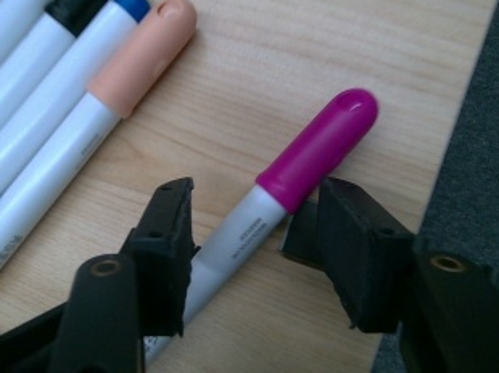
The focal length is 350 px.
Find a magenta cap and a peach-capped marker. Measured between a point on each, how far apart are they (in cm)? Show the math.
Magenta cap: pixel (313, 155), depth ≈ 11.5 cm
Peach-capped marker: pixel (121, 82), depth ≈ 12.1 cm
Offset in the image plane ≈ 7.0 cm
Depth offset = 12.1 - 11.5 = 0.6 cm
Distance = √(offset in the image plane² + depth offset²) = √(7.0² + 0.6²) = 7.0 cm
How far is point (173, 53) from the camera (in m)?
0.126
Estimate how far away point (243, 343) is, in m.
0.122
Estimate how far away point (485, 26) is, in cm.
12.5
